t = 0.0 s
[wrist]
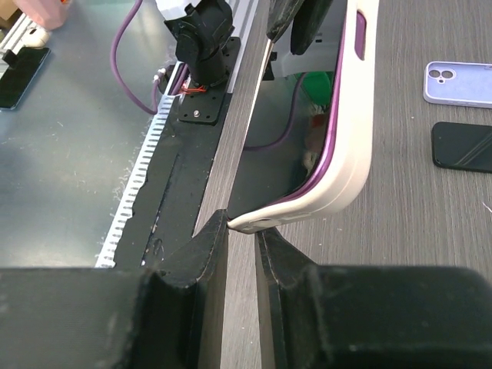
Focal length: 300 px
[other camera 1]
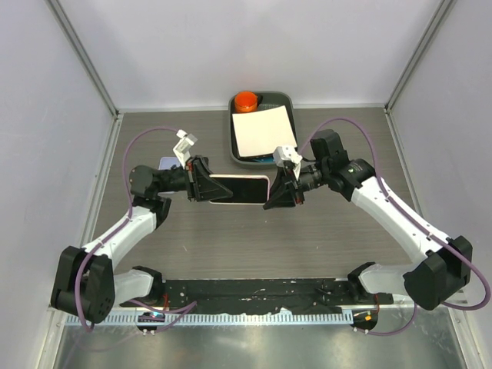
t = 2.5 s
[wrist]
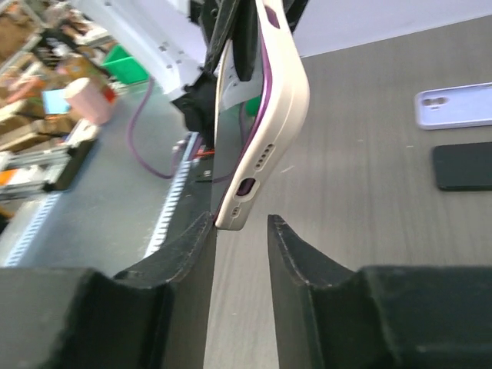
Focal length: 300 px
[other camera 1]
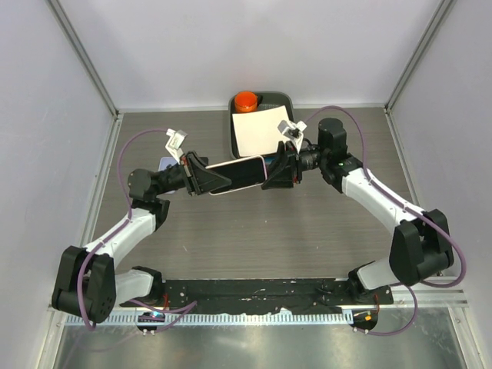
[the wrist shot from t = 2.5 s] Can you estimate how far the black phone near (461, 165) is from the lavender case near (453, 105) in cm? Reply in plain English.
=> Straight-line distance, the lavender case near (453, 105) to the black phone near (461, 165): 12 centimeters.
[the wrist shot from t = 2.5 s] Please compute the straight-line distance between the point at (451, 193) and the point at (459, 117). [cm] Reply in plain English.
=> The distance separating the point at (451, 193) and the point at (459, 117) is roughly 13 centimeters.
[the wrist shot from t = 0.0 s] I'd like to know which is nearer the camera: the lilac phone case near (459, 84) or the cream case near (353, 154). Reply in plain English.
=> Of the lilac phone case near (459, 84) and the cream case near (353, 154), the lower depth value goes to the cream case.
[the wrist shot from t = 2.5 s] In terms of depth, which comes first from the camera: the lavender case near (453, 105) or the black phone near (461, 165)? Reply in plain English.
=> The lavender case near (453, 105) and the black phone near (461, 165) differ in depth, and the closer of them is the black phone.
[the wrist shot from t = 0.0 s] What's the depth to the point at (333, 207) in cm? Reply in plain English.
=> The distance between the lens and the point at (333, 207) is 8 centimeters.
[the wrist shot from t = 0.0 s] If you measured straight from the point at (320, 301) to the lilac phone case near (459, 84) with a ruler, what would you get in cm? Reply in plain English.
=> The segment joining the point at (320, 301) and the lilac phone case near (459, 84) has a length of 55 centimeters.
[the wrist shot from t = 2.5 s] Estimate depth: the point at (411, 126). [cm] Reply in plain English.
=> Seen from the camera, the point at (411, 126) lies at a depth of 46 centimeters.
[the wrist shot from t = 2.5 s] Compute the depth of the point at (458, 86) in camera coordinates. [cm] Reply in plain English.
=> The distance from the camera to the point at (458, 86) is 47 centimeters.
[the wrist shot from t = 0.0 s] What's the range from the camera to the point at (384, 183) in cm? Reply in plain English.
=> The distance from the camera to the point at (384, 183) is 41 centimeters.
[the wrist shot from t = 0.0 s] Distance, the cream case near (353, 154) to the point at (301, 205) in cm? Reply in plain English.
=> The distance separating the cream case near (353, 154) and the point at (301, 205) is roughly 2 centimeters.
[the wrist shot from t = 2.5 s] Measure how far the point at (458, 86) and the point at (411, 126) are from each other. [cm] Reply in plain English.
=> The actual distance between the point at (458, 86) and the point at (411, 126) is close to 10 centimeters.
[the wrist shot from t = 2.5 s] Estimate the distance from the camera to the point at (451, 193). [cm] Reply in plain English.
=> The camera sees the point at (451, 193) at a depth of 38 centimeters.
